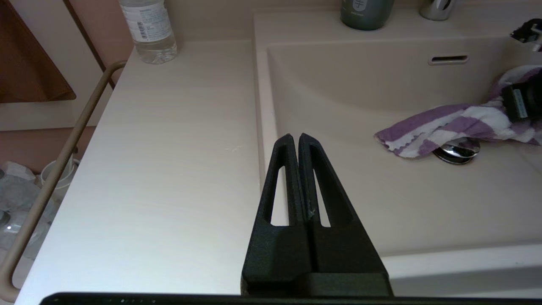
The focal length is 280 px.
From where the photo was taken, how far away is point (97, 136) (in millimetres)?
363

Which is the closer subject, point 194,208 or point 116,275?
point 116,275

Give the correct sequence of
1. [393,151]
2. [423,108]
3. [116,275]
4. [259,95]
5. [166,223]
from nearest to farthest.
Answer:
[116,275] → [166,223] → [259,95] → [393,151] → [423,108]

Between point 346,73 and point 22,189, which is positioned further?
point 22,189

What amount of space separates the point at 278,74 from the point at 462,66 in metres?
0.300

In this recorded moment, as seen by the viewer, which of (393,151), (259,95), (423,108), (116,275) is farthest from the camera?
(423,108)

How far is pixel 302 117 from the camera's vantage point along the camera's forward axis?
43.0 cm

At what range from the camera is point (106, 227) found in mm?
285

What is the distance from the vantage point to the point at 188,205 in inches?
11.88

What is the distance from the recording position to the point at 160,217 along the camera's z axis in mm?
292

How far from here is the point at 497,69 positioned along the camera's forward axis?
1.448 feet

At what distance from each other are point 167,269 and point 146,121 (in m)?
0.214

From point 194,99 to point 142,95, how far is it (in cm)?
8.1

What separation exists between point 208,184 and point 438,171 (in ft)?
1.081

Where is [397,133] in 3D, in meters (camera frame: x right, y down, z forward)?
(0.204, -0.038, 0.438)

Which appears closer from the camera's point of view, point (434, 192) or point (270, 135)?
point (270, 135)

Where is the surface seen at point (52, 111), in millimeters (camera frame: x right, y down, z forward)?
(-511, -108, 638)

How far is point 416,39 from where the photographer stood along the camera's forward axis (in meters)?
0.414

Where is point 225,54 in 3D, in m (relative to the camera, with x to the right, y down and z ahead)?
(-0.082, -0.185, 0.494)

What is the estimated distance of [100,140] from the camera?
0.359 m

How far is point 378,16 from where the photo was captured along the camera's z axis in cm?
41.3

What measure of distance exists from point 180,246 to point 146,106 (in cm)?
23.0

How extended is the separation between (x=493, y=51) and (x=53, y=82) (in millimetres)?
806
